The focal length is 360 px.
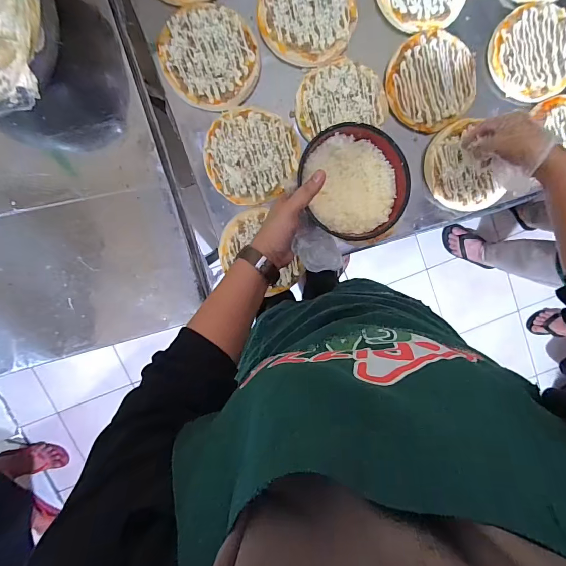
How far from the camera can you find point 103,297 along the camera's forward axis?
63.0 centimetres

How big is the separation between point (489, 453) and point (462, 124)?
1.759 feet

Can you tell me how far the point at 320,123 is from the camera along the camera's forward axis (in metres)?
0.55

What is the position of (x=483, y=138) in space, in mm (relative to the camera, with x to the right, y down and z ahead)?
(293, -212, 483)

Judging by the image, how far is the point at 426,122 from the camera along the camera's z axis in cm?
55.3

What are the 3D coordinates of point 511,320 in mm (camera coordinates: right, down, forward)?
(954, 152, 1406)

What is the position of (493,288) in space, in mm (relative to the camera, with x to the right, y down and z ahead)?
(863, 16, 1381)

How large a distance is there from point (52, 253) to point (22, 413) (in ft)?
4.15

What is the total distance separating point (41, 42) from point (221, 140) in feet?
0.78

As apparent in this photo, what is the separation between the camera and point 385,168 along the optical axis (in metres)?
0.46

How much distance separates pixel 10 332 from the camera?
675 millimetres

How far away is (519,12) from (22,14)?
0.71 metres

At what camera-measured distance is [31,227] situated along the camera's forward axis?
0.60 metres

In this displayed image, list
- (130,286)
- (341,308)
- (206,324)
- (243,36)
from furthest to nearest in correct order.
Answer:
(130,286)
(243,36)
(341,308)
(206,324)

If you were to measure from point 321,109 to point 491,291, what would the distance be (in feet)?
3.93

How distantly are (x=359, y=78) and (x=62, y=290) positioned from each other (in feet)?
1.97

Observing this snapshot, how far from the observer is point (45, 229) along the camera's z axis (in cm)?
60.1

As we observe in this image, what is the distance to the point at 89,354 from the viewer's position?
61.51 inches

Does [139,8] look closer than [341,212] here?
No

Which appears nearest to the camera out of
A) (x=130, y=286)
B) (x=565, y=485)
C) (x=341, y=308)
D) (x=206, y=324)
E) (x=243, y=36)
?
(x=565, y=485)

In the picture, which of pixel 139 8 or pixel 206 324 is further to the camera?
pixel 139 8

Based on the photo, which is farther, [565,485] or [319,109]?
[319,109]

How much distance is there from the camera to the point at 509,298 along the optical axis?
1383 mm
